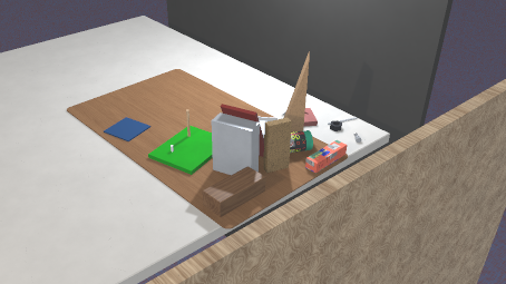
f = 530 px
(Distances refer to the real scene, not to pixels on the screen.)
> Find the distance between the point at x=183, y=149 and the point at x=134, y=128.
Approx. 16.2 cm
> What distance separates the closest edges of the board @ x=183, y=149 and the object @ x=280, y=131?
Approx. 11.4 cm
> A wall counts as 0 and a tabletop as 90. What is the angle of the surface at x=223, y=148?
Approx. 0°
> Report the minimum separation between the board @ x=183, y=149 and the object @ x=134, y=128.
Approx. 8.2 cm
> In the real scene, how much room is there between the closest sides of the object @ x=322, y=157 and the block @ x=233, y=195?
Approx. 12.0 cm
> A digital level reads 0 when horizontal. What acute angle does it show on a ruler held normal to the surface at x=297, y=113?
Approx. 1°
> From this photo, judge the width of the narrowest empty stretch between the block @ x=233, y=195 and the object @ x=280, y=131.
Approx. 4.6 cm
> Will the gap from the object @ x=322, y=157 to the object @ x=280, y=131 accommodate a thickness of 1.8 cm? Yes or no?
Yes
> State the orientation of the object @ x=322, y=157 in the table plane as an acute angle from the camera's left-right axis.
Approx. 45°
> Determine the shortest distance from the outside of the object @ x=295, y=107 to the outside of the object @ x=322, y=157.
Approx. 7.9 cm
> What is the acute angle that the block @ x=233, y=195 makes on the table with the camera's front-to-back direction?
Approx. 45°
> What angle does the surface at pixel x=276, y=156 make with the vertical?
Approx. 0°
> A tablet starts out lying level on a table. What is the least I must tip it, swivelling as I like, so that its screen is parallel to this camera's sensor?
Approx. 58°
